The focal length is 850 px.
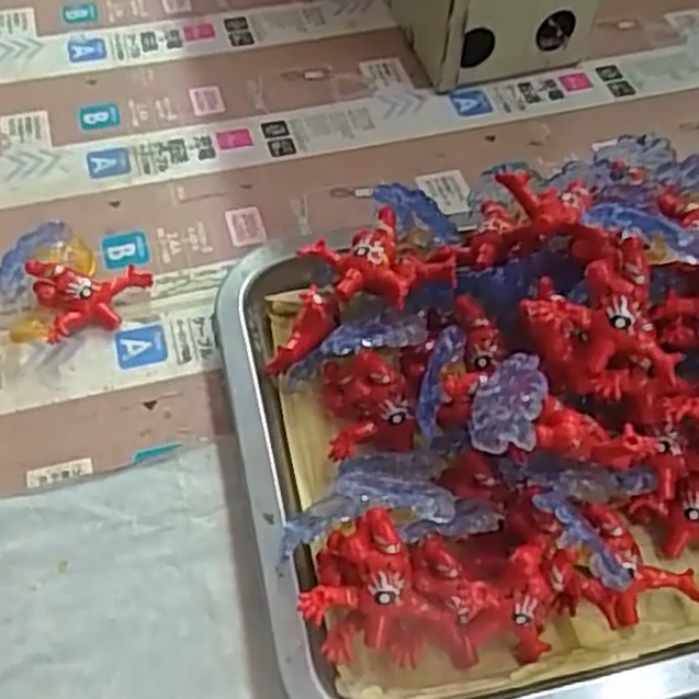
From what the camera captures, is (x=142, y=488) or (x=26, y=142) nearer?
(x=142, y=488)

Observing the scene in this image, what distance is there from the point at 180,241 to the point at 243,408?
112mm

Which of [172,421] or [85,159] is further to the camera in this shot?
[85,159]

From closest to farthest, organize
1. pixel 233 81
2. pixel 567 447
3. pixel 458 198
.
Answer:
pixel 567 447
pixel 458 198
pixel 233 81

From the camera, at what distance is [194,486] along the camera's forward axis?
0.314 metres

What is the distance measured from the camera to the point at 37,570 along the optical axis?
0.964 feet

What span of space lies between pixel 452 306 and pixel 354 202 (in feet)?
0.364

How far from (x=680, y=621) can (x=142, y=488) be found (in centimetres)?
19.5

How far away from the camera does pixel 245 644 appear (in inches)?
10.96

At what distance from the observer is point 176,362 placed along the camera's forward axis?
34.7cm

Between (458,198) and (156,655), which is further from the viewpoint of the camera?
(458,198)

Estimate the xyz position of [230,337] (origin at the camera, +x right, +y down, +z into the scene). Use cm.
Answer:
(-4.7, -0.5, 33.6)

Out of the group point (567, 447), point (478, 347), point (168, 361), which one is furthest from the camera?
point (168, 361)

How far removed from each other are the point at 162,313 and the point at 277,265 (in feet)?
0.178

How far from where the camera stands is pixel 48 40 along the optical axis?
0.485 m

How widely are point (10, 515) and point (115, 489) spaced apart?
0.037 m

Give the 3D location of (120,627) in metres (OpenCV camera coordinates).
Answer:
(-0.076, 0.093, 0.282)

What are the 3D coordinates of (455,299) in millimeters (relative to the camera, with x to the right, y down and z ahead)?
(40, -19, 316)

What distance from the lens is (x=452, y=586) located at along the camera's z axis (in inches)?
10.43

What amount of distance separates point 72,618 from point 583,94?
363 millimetres

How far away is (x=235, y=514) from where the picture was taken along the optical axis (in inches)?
12.24

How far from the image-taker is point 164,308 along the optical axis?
1.200 feet

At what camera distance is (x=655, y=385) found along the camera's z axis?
0.913 ft
